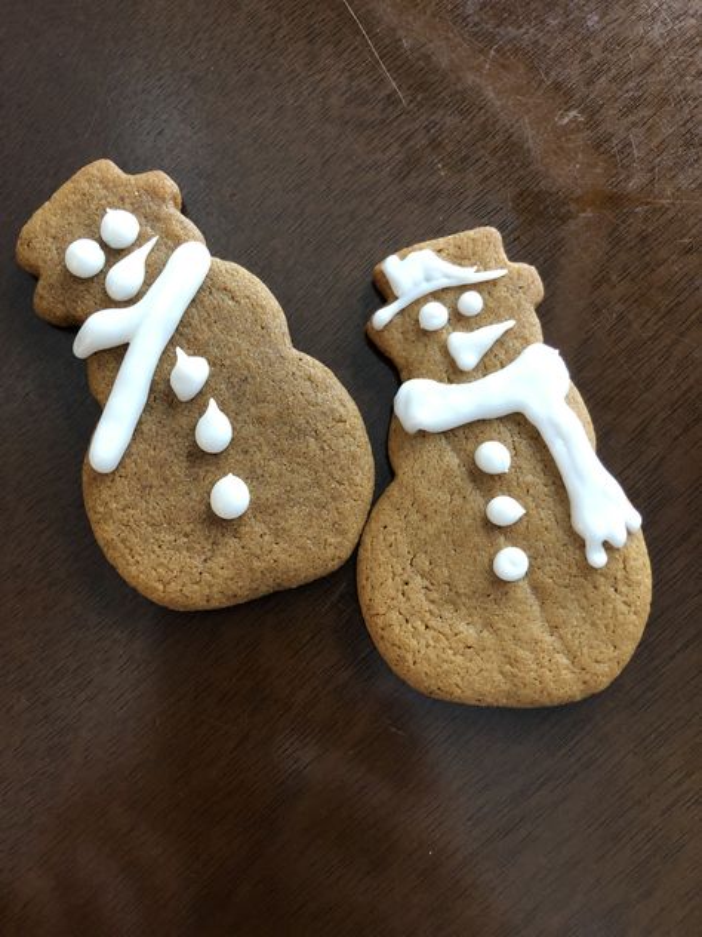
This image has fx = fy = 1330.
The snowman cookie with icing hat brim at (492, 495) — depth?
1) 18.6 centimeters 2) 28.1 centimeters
2
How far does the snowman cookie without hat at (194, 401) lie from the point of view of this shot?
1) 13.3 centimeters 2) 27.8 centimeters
2
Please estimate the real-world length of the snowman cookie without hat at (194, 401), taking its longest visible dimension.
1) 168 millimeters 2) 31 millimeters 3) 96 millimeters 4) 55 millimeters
3
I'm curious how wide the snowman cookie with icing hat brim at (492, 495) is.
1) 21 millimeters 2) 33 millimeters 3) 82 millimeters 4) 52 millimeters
4
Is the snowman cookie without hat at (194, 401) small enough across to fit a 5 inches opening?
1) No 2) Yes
2
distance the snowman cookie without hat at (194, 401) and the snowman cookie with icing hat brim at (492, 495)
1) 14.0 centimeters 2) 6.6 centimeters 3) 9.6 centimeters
2
